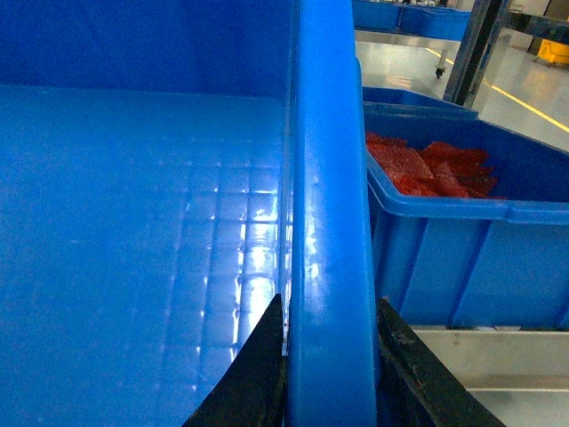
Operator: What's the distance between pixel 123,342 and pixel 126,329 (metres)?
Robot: 0.007 m
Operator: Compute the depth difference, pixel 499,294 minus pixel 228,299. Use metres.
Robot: 0.184 m
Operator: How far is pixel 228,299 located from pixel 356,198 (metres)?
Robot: 0.162 m
